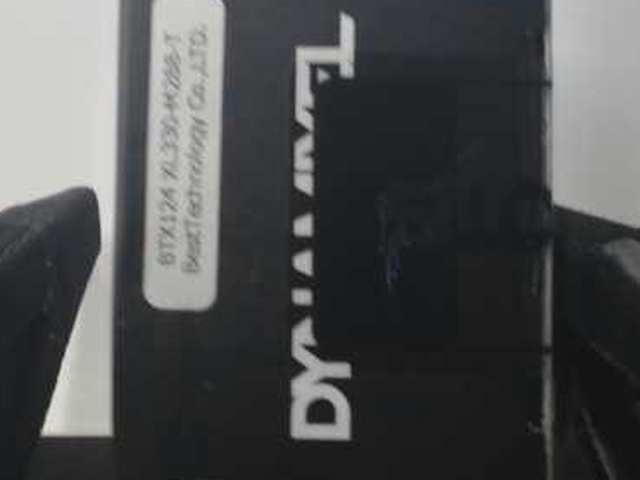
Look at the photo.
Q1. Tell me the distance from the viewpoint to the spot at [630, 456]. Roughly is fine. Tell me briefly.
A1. Depth: 5 inches.

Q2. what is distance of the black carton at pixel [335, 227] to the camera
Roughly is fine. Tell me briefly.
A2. Approximately 5 inches.

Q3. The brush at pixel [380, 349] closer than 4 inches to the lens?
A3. This photo doesn't show any brush.

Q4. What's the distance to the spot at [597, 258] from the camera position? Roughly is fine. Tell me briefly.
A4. The camera is 5 inches from the spot at [597, 258].

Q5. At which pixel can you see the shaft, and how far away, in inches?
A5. No shaft in view, so I can't say.

